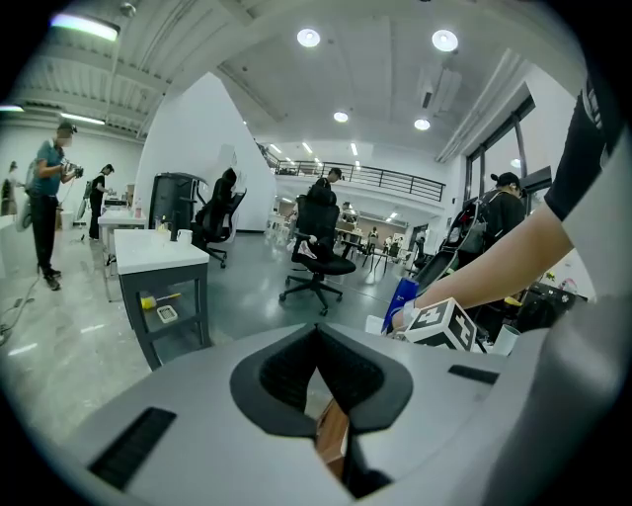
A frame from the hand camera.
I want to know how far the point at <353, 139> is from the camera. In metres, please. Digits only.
5.76
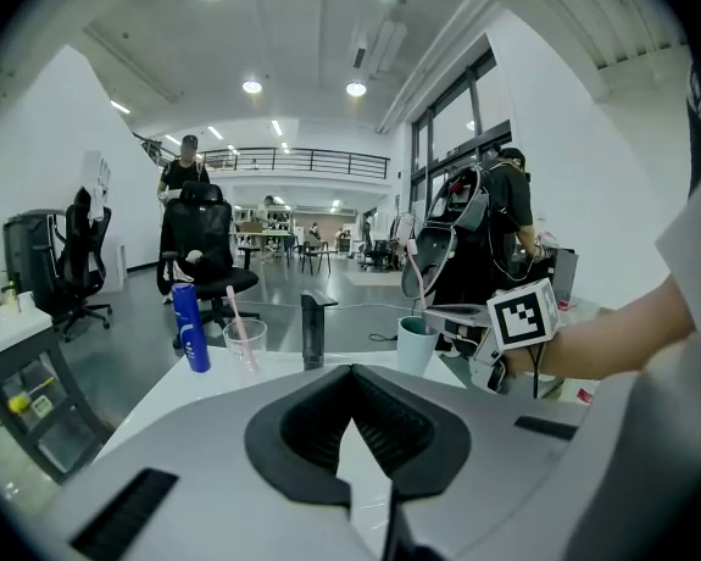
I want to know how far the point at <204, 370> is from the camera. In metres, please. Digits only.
0.31
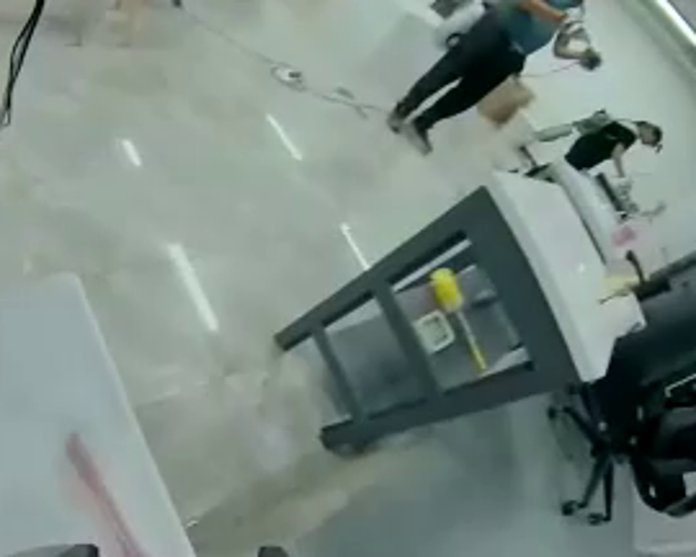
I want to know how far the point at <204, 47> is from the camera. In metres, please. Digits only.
2.04
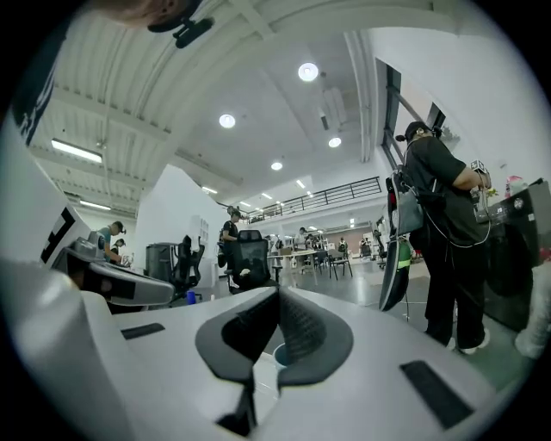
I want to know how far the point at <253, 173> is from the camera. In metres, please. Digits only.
7.57
